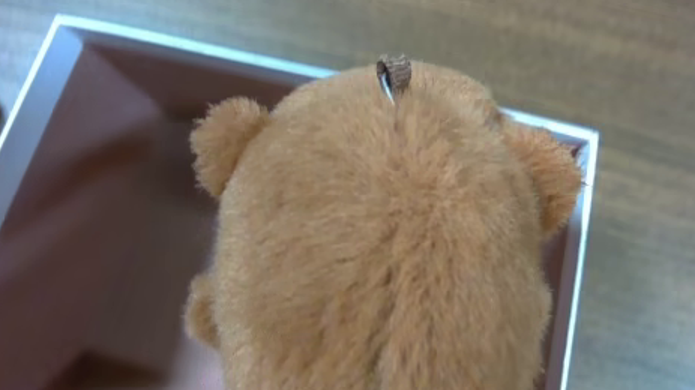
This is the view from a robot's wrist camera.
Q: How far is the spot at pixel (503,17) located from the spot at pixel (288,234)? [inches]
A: A string stretched from the spot at pixel (503,17) to the spot at pixel (288,234) would measure 9.1 inches.
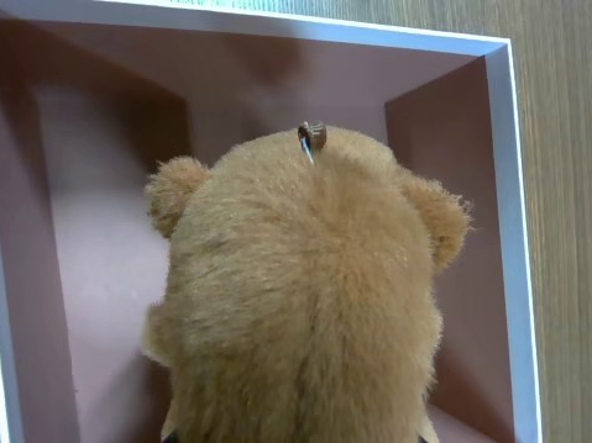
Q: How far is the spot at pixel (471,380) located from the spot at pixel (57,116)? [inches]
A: A string stretched from the spot at pixel (471,380) to the spot at pixel (57,116) would measure 9.5 inches.
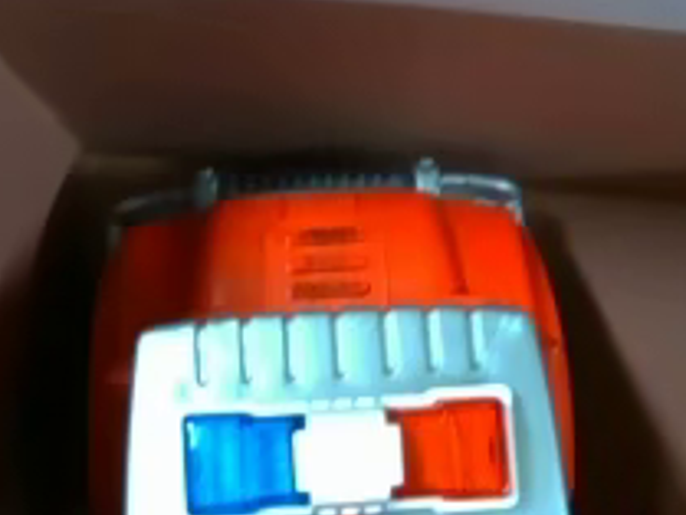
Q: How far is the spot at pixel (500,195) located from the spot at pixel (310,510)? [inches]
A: A string stretched from the spot at pixel (500,195) to the spot at pixel (310,510) would measure 2.2 inches.
